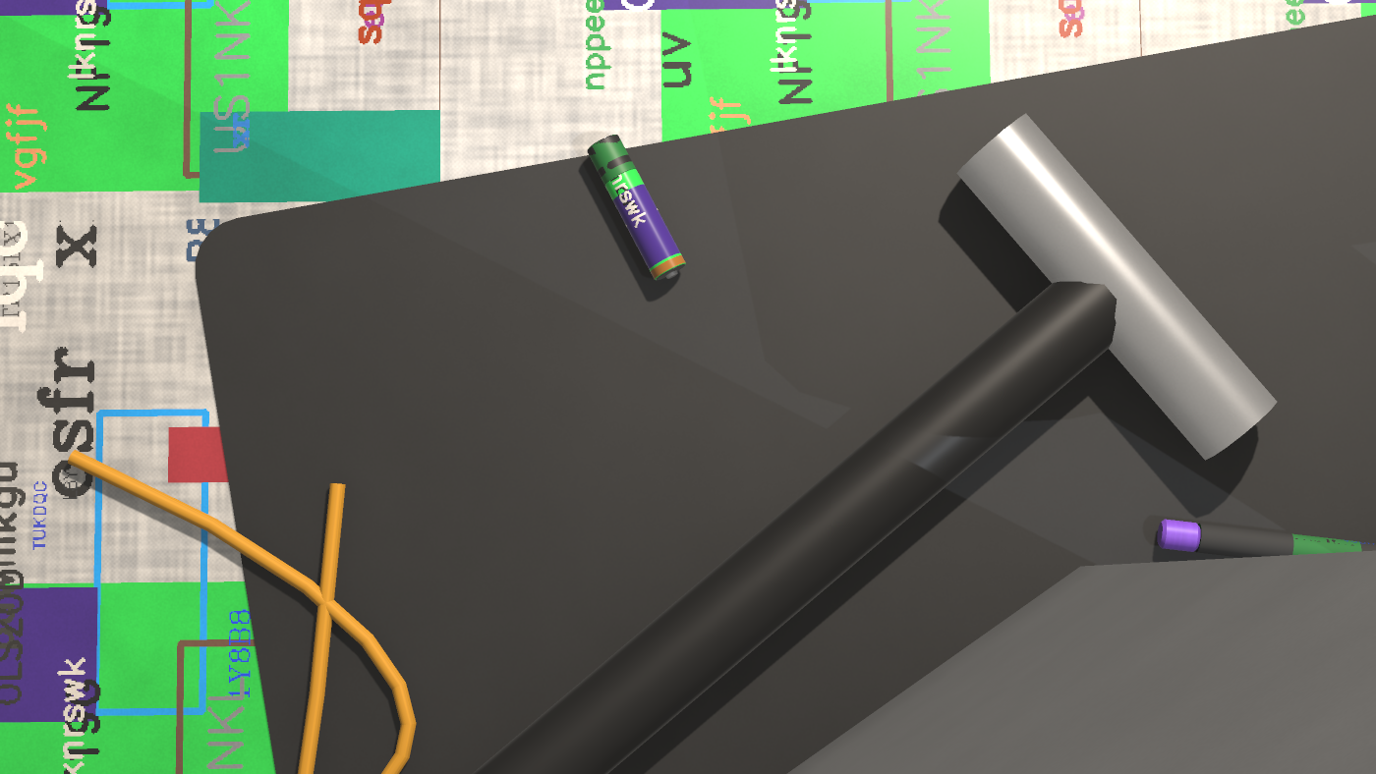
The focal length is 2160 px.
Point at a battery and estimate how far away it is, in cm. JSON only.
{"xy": [636, 207], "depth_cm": 63.4}
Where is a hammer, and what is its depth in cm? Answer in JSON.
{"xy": [921, 451], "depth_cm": 61.3}
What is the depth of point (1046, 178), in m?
0.619
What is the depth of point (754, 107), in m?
0.648
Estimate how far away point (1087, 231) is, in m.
0.618
